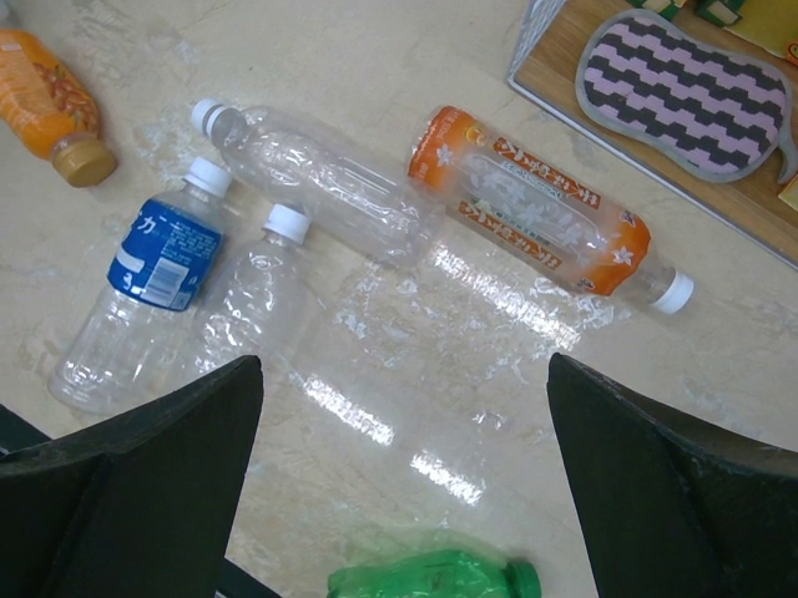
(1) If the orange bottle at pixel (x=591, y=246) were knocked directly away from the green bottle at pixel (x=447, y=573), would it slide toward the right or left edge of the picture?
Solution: right
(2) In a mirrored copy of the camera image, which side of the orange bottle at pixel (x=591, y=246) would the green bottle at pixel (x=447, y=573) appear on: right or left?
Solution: right
